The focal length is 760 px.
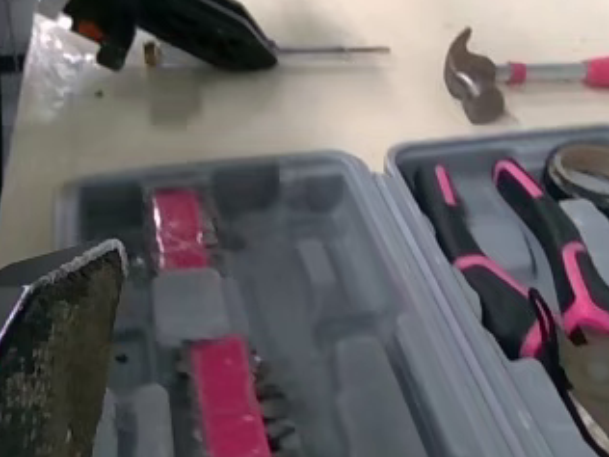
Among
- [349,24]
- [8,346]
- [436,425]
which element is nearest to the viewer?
[8,346]

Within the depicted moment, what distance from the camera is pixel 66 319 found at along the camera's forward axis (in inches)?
3.17

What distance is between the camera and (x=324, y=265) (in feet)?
0.879

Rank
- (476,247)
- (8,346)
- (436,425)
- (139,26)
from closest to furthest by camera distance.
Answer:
(8,346)
(436,425)
(476,247)
(139,26)

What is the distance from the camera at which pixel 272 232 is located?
0.935ft

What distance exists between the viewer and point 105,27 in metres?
0.363

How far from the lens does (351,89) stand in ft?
1.237

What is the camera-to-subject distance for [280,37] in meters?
0.420

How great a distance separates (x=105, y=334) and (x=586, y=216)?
229mm

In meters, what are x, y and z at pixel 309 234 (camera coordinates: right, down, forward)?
(0.002, 0.002, 0.282)

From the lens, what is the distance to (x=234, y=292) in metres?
0.254

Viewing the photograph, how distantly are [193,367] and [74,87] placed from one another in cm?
20.7

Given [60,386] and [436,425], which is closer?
[60,386]

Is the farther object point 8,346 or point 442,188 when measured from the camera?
point 442,188

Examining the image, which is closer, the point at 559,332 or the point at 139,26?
the point at 559,332

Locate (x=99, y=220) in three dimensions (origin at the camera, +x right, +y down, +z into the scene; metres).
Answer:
(-0.077, -0.003, 0.286)

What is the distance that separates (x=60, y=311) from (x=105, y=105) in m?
0.304

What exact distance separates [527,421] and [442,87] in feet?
0.698

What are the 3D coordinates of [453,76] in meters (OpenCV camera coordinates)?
(0.075, -0.077, 0.374)

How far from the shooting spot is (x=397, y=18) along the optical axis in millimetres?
441

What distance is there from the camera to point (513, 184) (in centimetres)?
29.1

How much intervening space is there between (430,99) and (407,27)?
3.10 inches

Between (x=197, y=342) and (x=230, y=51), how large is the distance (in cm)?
19.7
